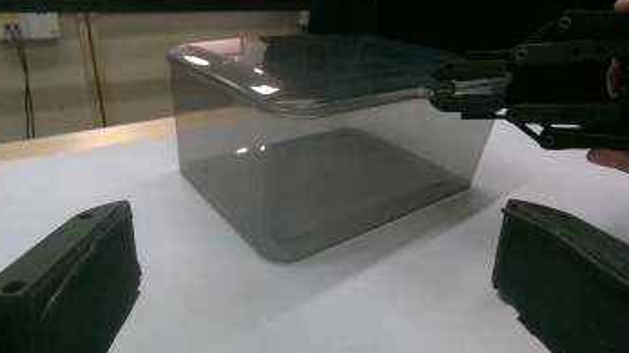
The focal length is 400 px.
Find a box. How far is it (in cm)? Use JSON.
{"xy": [319, 149], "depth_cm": 21.4}
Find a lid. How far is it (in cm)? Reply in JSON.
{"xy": [312, 76], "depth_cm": 24.6}
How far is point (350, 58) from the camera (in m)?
0.298
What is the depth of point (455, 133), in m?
0.287
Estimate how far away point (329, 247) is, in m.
0.265
